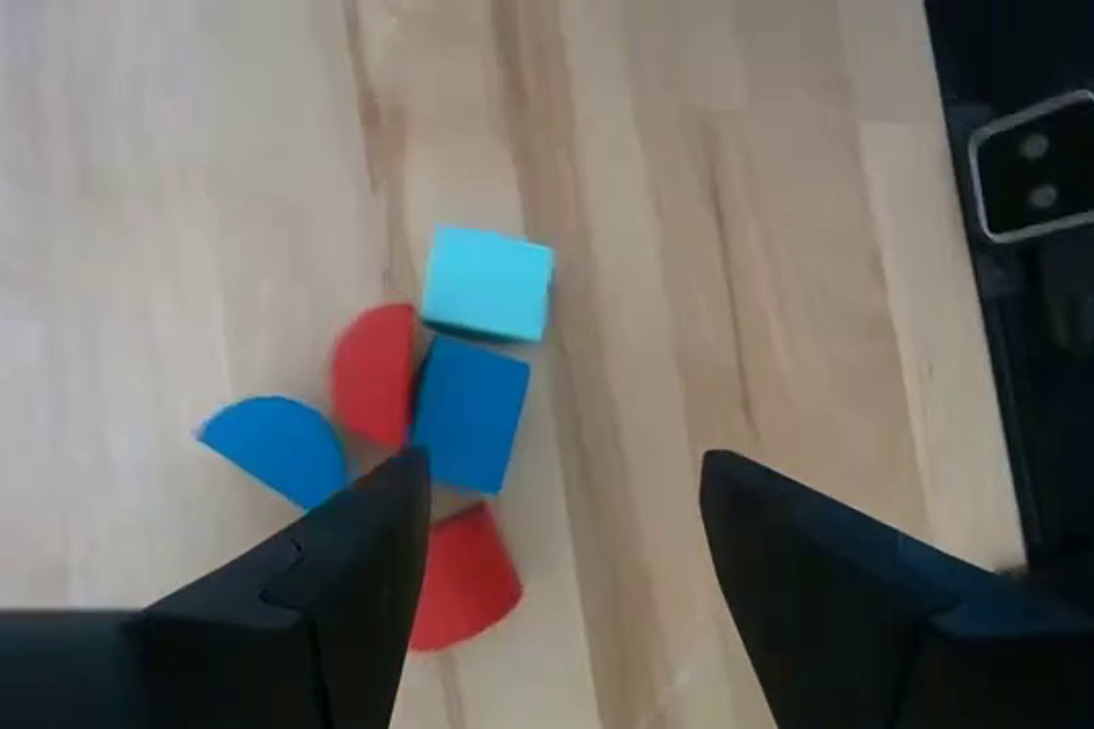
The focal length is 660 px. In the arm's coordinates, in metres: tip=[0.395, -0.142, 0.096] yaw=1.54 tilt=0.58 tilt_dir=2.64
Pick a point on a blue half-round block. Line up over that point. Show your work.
Blue half-round block: at (266, 431)
Spot straight below the gripper: (463, 487)
Gap right in the picture ≈ -0.051 m
Gap up in the picture ≈ 0.013 m
Picture right, in the arm's axes = (cos(yaw), sin(yaw)) = (cos(1.54), sin(1.54)) = (0.031, 1.000)
Picture up, in the arm's axes = (-sin(yaw), cos(yaw)) = (-1.000, 0.031)
Move = gap right × picture right + gap up × picture up = -0.051 × (0.031, 1.000) + 0.013 × (-1.000, 0.031) = (-0.015, -0.051) m
New position = tip + move = (0.395, -0.142) + (-0.015, -0.051) = (0.380, -0.193) m
Distance to move = √((-0.015)² + (-0.051)²) = 0.053 m
Already lined up (within 0.02 m)? 0.053 ≥ 0.02, so no
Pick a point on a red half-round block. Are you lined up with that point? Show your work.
Red half-round block: at (370, 384)
Spot straight below the gripper: (463, 487)
Gap right in the picture ≈ -0.027 m
Gap up in the picture ≈ 0.026 m
Picture right, in the arm's axes = (cos(yaw), sin(yaw)) = (cos(1.54), sin(1.54)) = (0.031, 1.000)
Picture up, in the arm's axes = (-sin(yaw), cos(yaw)) = (-1.000, 0.031)
Move = gap right × picture right + gap up × picture up = -0.027 × (0.031, 1.000) + 0.026 × (-1.000, 0.031) = (-0.027, -0.026) m
New position = tip + move = (0.395, -0.142) + (-0.027, -0.026) = (0.368, -0.168) m
Distance to move = √((-0.027)² + (-0.026)²) = 0.037 m
Lined up (within 0.02 m)? 0.037 ≥ 0.02, so no
